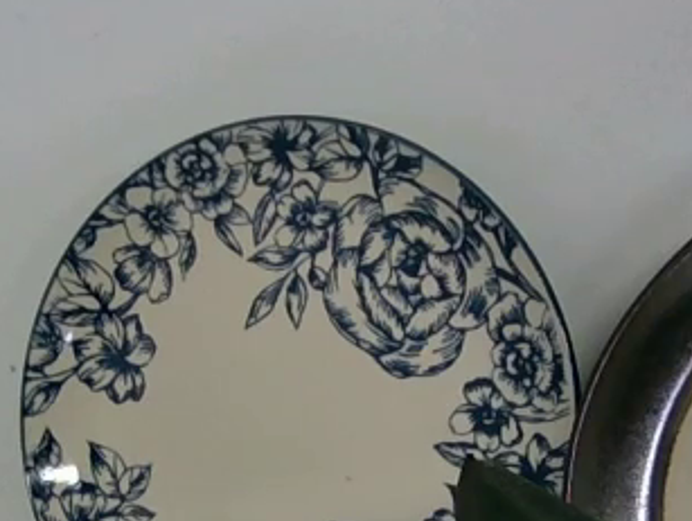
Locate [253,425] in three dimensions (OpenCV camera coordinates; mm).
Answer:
(-35, 62, 328)

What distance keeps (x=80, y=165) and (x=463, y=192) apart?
17.4cm

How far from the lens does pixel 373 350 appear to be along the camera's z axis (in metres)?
0.32

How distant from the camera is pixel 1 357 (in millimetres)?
383

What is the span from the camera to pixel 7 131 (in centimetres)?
39.6

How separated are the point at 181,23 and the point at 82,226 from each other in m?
0.09

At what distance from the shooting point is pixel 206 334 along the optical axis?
0.34 meters

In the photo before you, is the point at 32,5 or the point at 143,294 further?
the point at 32,5

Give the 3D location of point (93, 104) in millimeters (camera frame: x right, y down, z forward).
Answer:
(-109, -67, 381)

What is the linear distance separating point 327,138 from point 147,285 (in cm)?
9.4

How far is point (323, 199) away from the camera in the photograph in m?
0.33

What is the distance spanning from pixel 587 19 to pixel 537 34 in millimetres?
16

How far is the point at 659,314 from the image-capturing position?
0.865 feet

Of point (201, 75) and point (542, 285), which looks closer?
point (542, 285)

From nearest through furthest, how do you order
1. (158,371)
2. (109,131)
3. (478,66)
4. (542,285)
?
(542,285) → (478,66) → (158,371) → (109,131)

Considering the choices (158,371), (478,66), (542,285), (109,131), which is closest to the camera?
(542,285)

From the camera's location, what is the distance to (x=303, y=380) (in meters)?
0.32

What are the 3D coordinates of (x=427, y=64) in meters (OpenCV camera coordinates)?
(0.028, -0.069, 0.330)

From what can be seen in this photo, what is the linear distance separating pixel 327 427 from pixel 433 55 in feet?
0.45

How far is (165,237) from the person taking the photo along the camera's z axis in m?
0.35

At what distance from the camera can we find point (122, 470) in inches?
13.51

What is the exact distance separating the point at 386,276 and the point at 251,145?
2.74 inches
